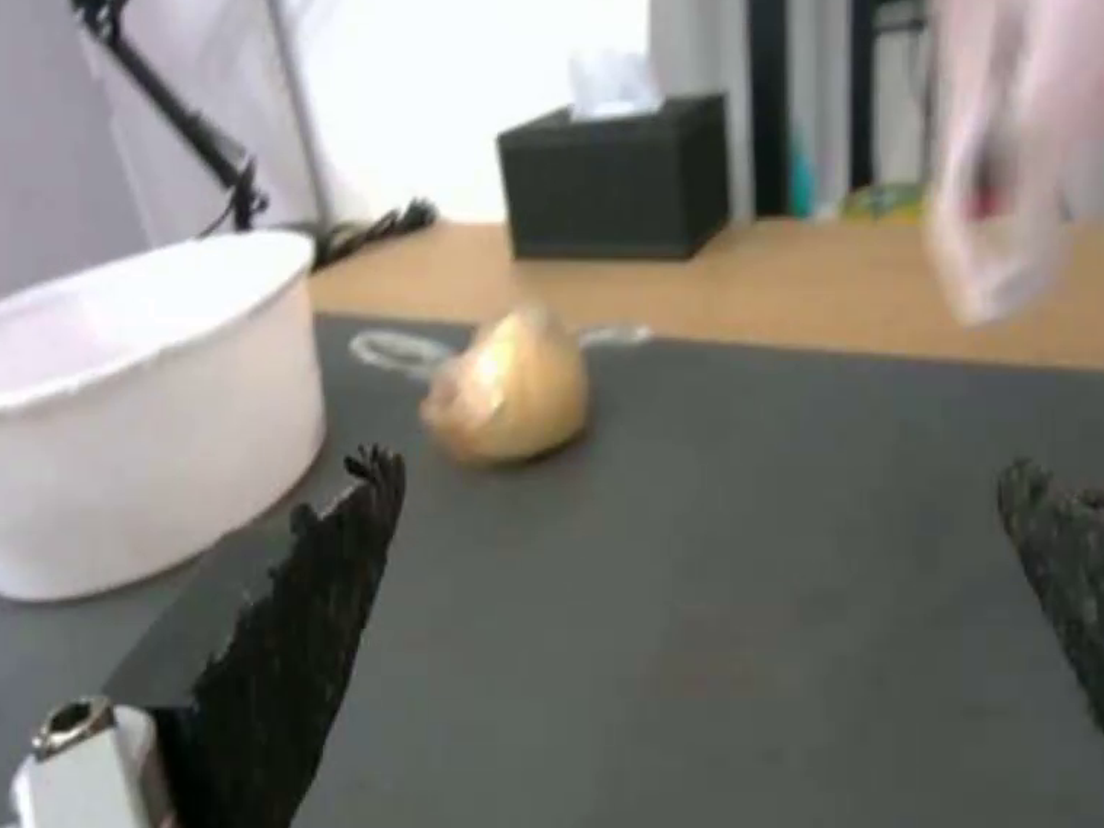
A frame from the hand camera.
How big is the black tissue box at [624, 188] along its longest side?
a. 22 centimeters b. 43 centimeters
a
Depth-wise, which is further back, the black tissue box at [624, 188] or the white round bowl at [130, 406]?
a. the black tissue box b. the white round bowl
a
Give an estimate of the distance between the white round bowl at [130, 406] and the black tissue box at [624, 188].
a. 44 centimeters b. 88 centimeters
a
